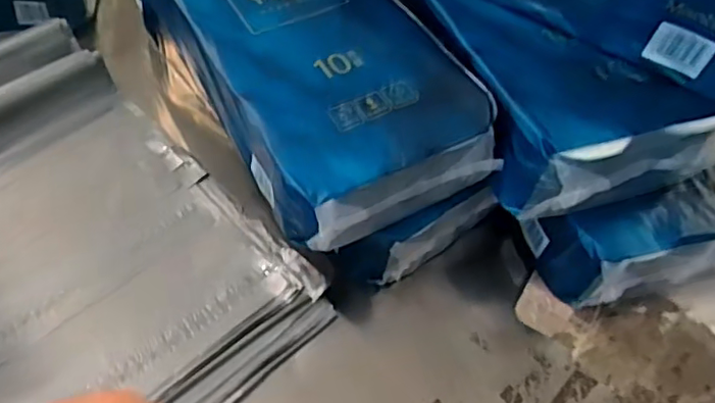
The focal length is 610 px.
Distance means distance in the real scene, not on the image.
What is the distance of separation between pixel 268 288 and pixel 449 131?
0.862 ft

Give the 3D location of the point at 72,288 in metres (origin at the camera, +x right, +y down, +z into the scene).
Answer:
(-0.322, 0.099, 0.655)

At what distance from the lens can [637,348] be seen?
2.380ft

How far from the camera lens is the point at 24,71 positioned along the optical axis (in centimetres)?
75.8

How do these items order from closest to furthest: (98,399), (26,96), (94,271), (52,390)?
(98,399) < (52,390) < (94,271) < (26,96)

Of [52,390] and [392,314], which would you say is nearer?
[52,390]

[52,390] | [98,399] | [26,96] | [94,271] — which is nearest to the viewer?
[98,399]

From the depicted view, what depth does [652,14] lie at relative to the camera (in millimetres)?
621

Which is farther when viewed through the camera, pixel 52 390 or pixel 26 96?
pixel 26 96

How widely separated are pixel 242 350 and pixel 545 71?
1.381 feet

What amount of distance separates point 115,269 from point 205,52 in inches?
10.64

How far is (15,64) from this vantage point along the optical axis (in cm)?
76.0

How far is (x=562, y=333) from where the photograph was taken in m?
0.714

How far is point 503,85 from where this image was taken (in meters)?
0.629

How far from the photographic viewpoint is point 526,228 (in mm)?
751

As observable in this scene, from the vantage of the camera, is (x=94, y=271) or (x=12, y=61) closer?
(x=94, y=271)

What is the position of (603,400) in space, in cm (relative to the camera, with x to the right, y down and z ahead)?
(24.1, 19.9, 68.7)

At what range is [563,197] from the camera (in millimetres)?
615

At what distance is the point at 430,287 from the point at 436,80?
24.6 cm

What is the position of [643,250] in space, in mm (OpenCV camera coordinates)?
(275, 46, 670)

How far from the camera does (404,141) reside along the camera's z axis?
0.579 m

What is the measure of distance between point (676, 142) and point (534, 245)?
0.590ft

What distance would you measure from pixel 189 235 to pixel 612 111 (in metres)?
0.464
